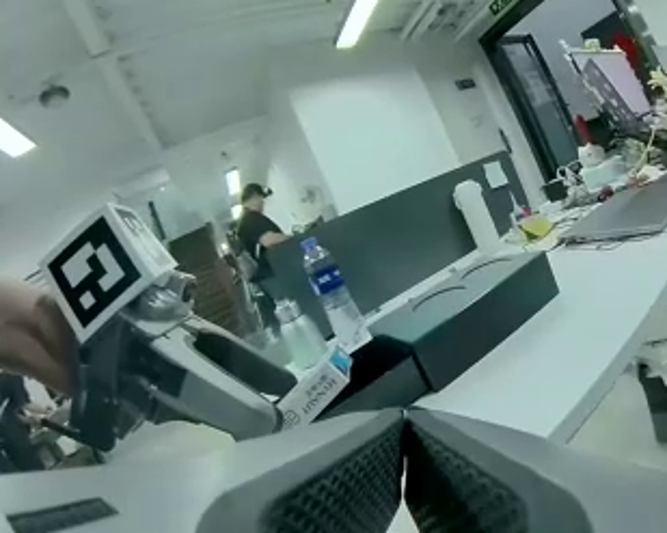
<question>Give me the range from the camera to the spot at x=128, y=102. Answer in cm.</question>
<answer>Approximately 232.9 cm.</answer>
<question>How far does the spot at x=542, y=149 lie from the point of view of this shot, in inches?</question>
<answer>That's 124.9 in.</answer>
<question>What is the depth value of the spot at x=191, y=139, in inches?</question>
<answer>The depth is 144.1 in.</answer>
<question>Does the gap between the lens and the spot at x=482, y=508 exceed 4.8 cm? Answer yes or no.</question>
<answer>yes</answer>
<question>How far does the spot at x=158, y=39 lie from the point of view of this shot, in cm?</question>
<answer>Somewhere near 202.0 cm.</answer>
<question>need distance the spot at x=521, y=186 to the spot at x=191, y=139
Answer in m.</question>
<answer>I get 3.788 m.</answer>
